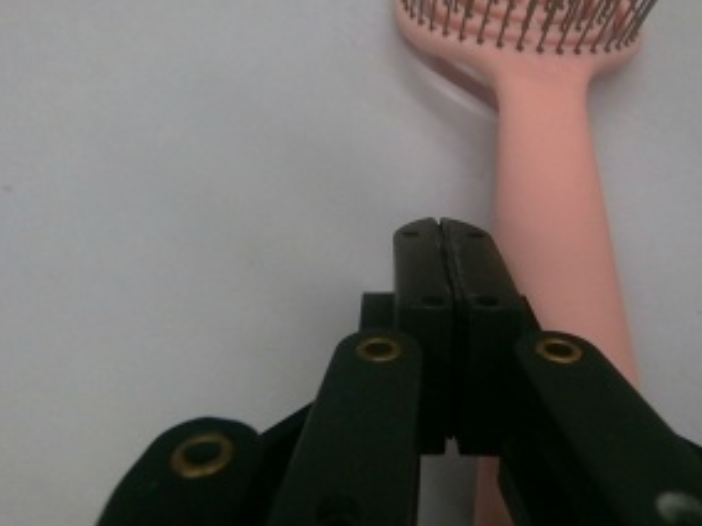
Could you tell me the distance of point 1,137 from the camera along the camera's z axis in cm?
14.4

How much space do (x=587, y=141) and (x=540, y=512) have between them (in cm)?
7.1

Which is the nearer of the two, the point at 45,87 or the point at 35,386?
the point at 35,386

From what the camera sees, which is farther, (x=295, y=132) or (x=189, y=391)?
(x=295, y=132)

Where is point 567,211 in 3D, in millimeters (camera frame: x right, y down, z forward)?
(38, -9, 92)

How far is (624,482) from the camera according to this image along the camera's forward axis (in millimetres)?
45

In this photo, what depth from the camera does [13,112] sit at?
0.147 m

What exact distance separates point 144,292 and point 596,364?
0.099 meters

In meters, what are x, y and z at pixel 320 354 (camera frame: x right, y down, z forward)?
(-0.006, 0.020, 0.119)

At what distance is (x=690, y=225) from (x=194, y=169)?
0.127 m

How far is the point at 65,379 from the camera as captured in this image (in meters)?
0.118

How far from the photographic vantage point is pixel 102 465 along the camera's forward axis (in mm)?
111

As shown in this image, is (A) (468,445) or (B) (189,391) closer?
(A) (468,445)

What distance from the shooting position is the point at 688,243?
128 millimetres

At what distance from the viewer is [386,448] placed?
0.051 metres

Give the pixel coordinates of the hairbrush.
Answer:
(549, 166)

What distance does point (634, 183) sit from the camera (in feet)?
0.443

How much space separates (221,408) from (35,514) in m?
0.038
